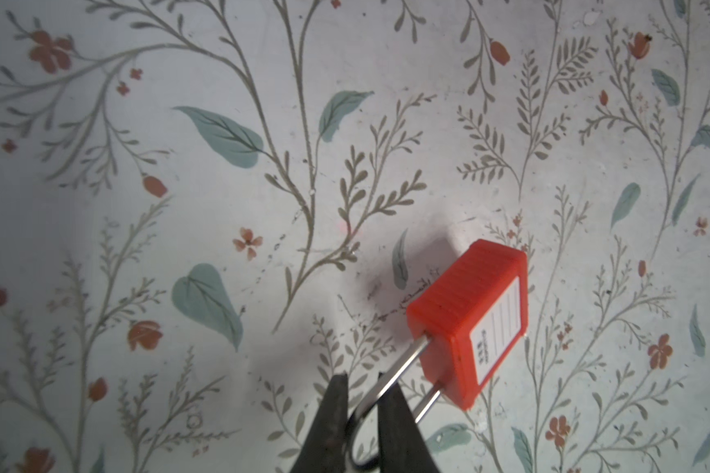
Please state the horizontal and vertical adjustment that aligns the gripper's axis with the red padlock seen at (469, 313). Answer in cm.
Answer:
Right: 3.5 cm; up: 2.7 cm
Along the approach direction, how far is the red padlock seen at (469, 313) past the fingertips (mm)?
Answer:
5 mm
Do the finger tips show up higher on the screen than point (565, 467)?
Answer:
Yes
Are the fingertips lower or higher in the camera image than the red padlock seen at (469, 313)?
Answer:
Lower
